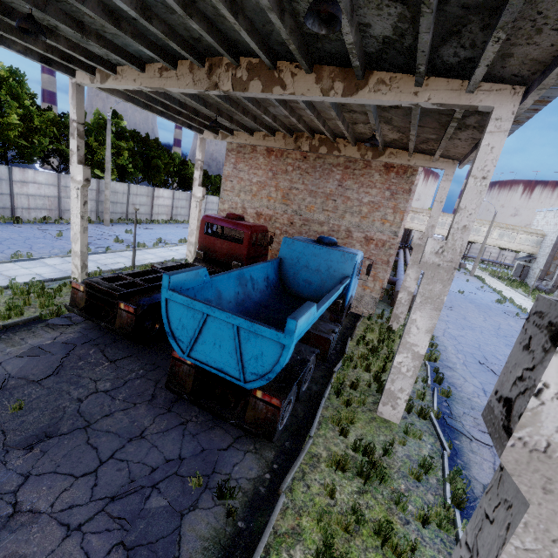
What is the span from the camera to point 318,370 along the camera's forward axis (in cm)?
913

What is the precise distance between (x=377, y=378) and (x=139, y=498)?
7130 mm

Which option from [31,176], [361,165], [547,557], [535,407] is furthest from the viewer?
[31,176]

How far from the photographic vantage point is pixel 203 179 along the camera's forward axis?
45.3 m

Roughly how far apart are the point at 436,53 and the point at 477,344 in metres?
13.7

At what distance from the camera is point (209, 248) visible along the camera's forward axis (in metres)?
13.6

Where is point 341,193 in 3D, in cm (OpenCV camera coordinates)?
(322, -443, 1441)

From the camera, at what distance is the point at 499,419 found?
1252 millimetres

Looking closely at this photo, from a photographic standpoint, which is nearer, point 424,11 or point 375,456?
point 424,11

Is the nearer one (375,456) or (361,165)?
(375,456)

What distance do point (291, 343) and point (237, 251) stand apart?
898 cm

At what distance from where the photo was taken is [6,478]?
449cm

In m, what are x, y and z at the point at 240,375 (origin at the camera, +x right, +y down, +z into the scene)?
(-0.71, 1.76, 5.11)

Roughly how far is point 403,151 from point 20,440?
1516cm

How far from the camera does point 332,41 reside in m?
5.68

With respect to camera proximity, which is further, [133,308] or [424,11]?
[133,308]

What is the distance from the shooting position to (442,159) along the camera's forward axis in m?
11.8

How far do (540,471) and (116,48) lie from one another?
11.2m

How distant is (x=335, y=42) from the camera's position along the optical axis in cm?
569

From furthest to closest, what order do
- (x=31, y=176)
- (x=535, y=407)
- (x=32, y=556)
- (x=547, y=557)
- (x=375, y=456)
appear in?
1. (x=31, y=176)
2. (x=375, y=456)
3. (x=32, y=556)
4. (x=547, y=557)
5. (x=535, y=407)

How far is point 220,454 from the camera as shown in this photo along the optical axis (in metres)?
5.60

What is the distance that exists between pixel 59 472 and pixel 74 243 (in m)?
9.51

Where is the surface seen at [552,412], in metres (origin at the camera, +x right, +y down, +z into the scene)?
(1.04, 0.51, 1.06)
